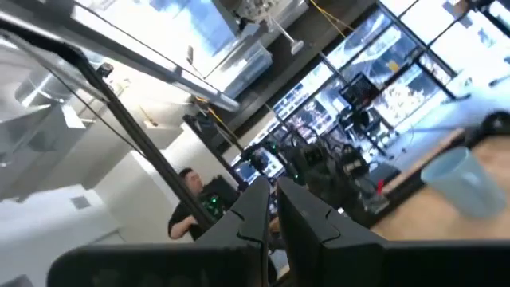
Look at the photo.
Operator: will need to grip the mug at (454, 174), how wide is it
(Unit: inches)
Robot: 2.9 in.
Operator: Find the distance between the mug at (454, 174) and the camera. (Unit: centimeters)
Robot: 42.5 cm.
